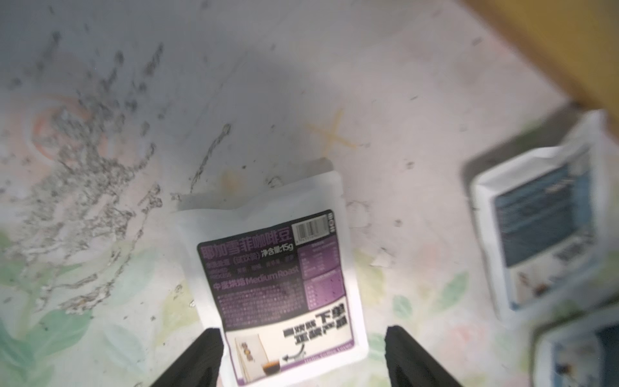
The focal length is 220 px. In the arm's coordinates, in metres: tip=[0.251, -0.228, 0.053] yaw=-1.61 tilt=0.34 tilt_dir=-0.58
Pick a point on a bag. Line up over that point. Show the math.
Bag: at (269, 265)
Spot straight below the gripper: (289, 276)
Error right in the image ~ -0.012 m
Error up in the image ~ 0.009 m
Image right, in the arm's axes = (cos(yaw), sin(yaw)) = (cos(-1.61), sin(-1.61)) = (-0.039, -0.999)
Image up, in the arm's axes = (-sin(yaw), cos(yaw)) = (0.999, -0.039)
Move = error right * image right + error up * image up = -0.012 * (-0.039, -0.999) + 0.009 * (0.999, -0.039) = (0.009, 0.012) m
New position = tip + move = (0.251, -0.228) + (0.009, 0.012) = (0.260, -0.216) m
Distance to move = sqrt(0.009**2 + 0.012**2) = 0.015 m
Lined up to begin with (within 0.02 m)? 0.015 < 0.02, so yes
